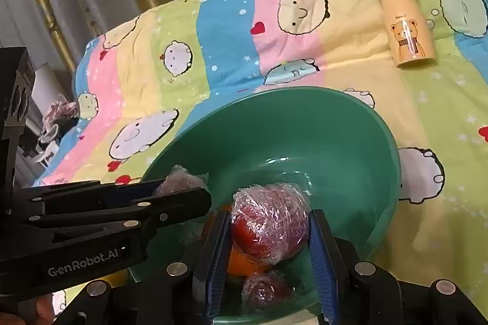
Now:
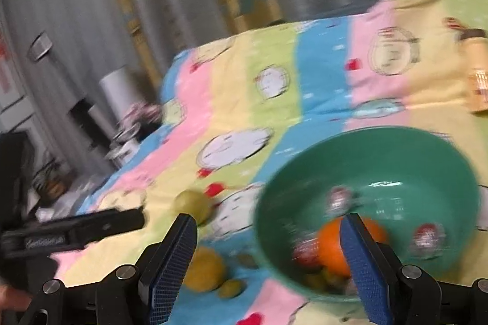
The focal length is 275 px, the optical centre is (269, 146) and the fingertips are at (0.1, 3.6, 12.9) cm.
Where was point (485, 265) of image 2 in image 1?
[425, 246]
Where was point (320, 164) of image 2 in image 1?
[218, 139]
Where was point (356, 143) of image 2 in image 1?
[258, 111]
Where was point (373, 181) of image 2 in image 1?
[279, 154]
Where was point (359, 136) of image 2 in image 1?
[260, 102]
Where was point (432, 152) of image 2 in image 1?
[346, 114]
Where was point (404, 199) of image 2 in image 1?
[315, 173]
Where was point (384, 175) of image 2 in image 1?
[292, 145]
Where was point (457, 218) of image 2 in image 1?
[378, 191]
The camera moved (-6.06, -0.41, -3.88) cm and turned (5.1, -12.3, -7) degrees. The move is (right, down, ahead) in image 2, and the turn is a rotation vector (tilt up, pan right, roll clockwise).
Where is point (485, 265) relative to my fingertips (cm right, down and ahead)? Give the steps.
Match in image 1: (425, 246)
Lens distortion: too large to triangulate
Depth ~ 17.5 cm
Right of the camera ~ 19.6 cm
Down from the camera ~ 10.8 cm
From the fingertips = (right, down, depth) - fingertips = (19.6, 10.8, 17.5) - (0.1, 3.6, 12.9) = (19.5, 7.2, 4.6) cm
Would the fingertips close on that exact spot? no
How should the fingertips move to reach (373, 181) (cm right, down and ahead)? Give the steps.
Match in image 1: (279, 154)
Lens distortion: too large to triangulate
Depth ~ 30.9 cm
Right of the camera ~ 12.3 cm
Down from the camera ~ 4.1 cm
From the fingertips = (right, down, depth) - fingertips = (12.3, 4.1, 30.9) - (0.1, 3.6, 12.9) = (12.2, 0.5, 18.0) cm
Would the fingertips close on that exact spot? no
